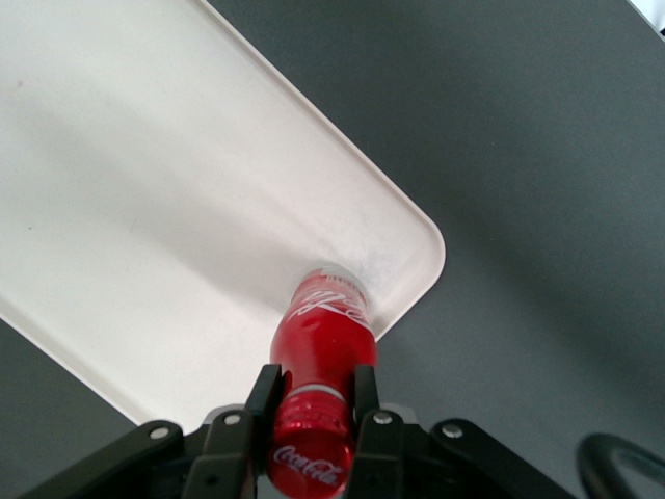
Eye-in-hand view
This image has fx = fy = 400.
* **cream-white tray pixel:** x=156, y=208
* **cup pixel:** cup not found
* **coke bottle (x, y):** x=319, y=337
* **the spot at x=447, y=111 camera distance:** 29 cm
